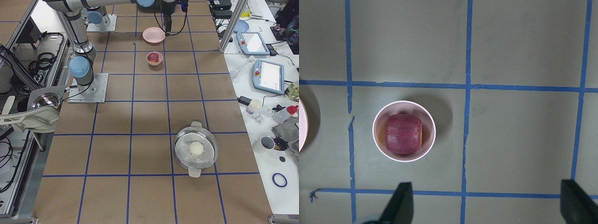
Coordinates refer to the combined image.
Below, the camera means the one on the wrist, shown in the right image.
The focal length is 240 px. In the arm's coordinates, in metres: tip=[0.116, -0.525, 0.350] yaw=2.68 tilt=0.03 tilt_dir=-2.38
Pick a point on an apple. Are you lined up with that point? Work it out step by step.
Apple: at (403, 133)
Going straight down, the gripper lands at: (472, 113)
Gap right in the picture ≈ -0.132 m
Gap up in the picture ≈ -0.025 m
Picture right, in the arm's axes = (cos(yaw), sin(yaw)) = (cos(2.68), sin(2.68)) = (-0.895, 0.445)
Picture up, in the arm's axes = (-sin(yaw), cos(yaw)) = (-0.445, -0.895)
Move = gap right * picture right + gap up * picture up = -0.132 * (-0.895, 0.445) + (-0.025) * (-0.445, -0.895) = (0.129, -0.036) m
Target = tip + move = (0.116, -0.525) + (0.129, -0.036) = (0.245, -0.561) m
Length of the move = sqrt(0.129^2 + (-0.036)^2) = 0.134 m
Lined up (within 0.02 m)? 0.134 >= 0.02, so no
